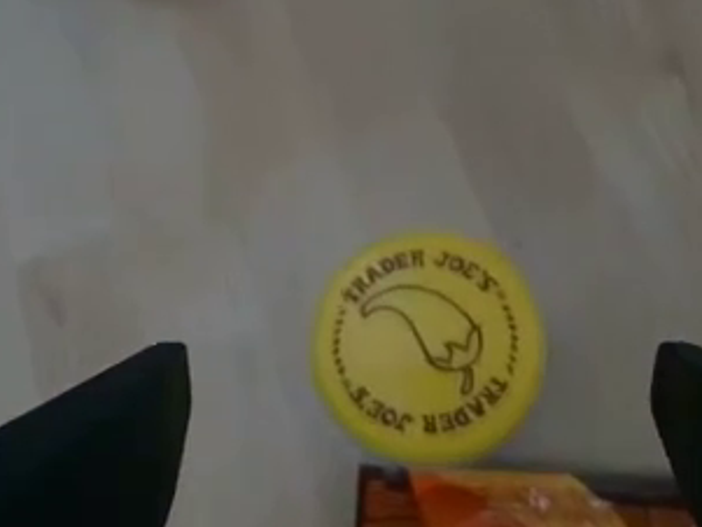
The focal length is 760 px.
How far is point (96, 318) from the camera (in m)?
0.279
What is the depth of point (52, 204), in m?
0.294
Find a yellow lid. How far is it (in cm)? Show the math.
Pixel: (427, 343)
Opposite edges: (313, 348), (544, 348)
Size in the image = 544 - 313 = 231 px
True size: about 4.6 cm
Distance = focal length * true size / size in the image = 760 * 4.6 / 231 = 15.1 cm
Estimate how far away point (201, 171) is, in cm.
28.8
